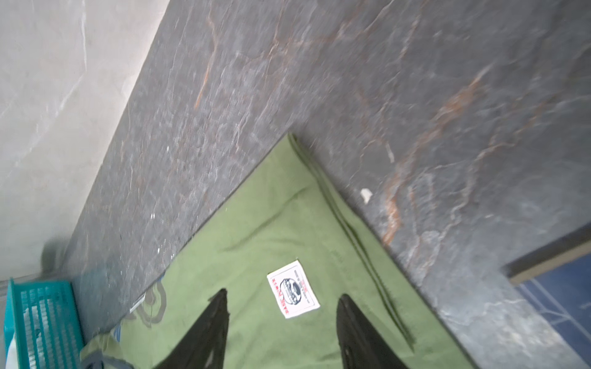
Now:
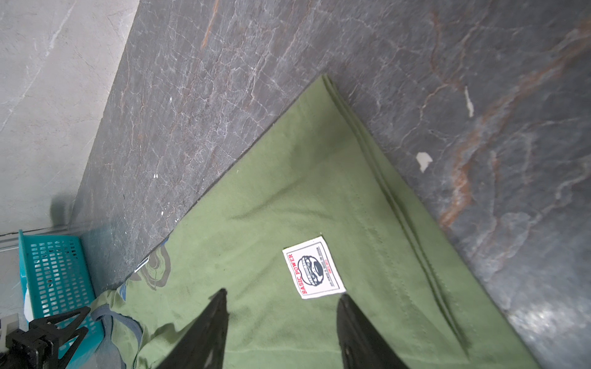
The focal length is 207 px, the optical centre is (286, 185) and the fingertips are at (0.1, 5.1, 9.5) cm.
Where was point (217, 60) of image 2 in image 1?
[208, 117]
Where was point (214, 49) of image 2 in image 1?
[205, 108]
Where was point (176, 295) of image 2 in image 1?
[172, 329]
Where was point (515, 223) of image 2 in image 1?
[431, 238]
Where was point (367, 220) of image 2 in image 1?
[329, 244]
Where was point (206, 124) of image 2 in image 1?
[199, 168]
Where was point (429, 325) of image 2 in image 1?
[383, 327]
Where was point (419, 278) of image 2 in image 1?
[371, 289]
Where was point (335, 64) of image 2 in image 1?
[298, 124]
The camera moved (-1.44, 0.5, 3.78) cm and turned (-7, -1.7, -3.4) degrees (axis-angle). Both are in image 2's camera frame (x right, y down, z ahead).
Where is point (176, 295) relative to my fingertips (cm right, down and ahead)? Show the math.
Same point in image 1: (172, 329)
Lens distortion: small
Corrected for the turn = (172, 329) rotated by (7, 1.7, 3.4) degrees = (181, 286)
Shift in y = 286 - 295 = -9 px, too small to triangulate
Depth: about 28.9 cm
Right of the camera: about -15.3 cm
Down from the camera: about 14.3 cm
Offset = (right, down, depth) - fingertips = (-15.3, 14.3, 28.9) - (0.1, 5.1, 9.5) = (-15.4, 9.2, 19.4) cm
Between the fingers? no
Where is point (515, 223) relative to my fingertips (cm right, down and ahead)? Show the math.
Same point in image 1: (431, 238)
Lens distortion: small
Corrected for the turn = (431, 238) rotated by (7, 1.7, 3.4) degrees = (434, 221)
Shift in x = 434 - 515 = -81 px
Pixels from centre = 434 - 286 = 148 px
Depth = (focal length * move right - pixels from centre * move ahead) / shift = (207 * (-1.44) - 148 * 3.78) / (-81) = (-298.08 - 559.44) / (-81) = -857.52 / (-81) = 10.6 cm
Right of the camera: about 11.8 cm
Down from the camera: about 1.8 cm
Offset = (right, down, depth) - fingertips = (11.8, 1.8, 10.6) - (0.1, 5.1, 9.5) = (11.7, -3.3, 1.1) cm
Between the fingers? no
